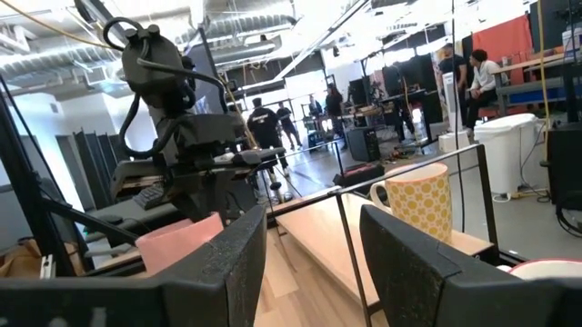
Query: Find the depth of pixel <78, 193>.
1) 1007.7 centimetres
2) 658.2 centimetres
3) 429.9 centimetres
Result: 3) 429.9 centimetres
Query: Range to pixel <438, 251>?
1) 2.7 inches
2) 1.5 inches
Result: 1) 2.7 inches
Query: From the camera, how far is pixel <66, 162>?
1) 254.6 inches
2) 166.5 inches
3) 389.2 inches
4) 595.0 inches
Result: 2) 166.5 inches
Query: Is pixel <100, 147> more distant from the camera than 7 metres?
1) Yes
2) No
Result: 2) No
